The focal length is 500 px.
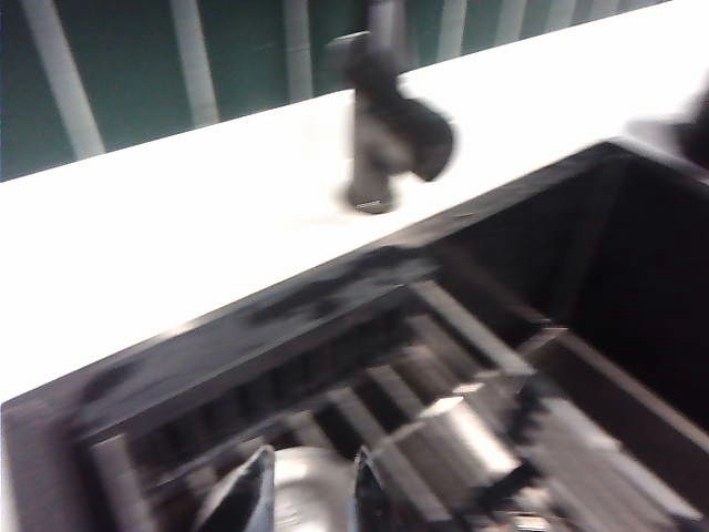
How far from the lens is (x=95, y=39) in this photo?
28.8cm

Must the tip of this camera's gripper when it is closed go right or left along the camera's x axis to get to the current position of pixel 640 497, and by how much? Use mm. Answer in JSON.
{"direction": "right", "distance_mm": 136}

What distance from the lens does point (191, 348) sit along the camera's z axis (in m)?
0.267

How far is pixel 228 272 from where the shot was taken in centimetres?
32.3

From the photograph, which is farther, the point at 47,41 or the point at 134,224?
the point at 134,224

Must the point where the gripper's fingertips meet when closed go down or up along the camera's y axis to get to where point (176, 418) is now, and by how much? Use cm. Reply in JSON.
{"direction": "down", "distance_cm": 3.9}

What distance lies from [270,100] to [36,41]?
149mm

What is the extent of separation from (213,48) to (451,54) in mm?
224

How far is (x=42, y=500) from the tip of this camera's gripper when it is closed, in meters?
0.178

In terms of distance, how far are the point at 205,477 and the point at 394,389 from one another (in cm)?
12.7

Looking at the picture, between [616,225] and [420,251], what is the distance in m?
0.232

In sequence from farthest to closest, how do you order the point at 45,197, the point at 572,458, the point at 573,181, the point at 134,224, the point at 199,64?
the point at 573,181 > the point at 134,224 > the point at 199,64 > the point at 45,197 > the point at 572,458

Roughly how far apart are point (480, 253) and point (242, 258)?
17.8cm

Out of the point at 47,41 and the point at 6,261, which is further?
the point at 6,261

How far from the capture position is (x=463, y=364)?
31.9 cm

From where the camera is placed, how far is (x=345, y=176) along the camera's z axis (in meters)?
0.410

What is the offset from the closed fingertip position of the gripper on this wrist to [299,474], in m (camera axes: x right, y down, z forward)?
(-0.026, 0.075, 0.180)

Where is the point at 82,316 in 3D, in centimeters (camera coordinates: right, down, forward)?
(-16.3, 2.9, 29.4)

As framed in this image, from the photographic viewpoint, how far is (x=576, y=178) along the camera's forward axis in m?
0.413

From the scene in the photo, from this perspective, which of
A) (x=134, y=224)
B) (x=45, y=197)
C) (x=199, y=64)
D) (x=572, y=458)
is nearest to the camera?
(x=572, y=458)

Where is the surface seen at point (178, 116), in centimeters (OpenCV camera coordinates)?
(-12.5, -10.1, 34.1)

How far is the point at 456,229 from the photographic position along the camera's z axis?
0.354 metres

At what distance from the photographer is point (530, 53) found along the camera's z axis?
507 mm

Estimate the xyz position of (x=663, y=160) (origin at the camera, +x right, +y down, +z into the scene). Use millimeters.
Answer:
(253, -91, 428)

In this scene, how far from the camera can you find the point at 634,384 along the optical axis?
0.500 meters

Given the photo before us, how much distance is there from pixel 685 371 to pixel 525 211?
221 millimetres

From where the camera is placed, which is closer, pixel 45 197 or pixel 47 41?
pixel 47 41
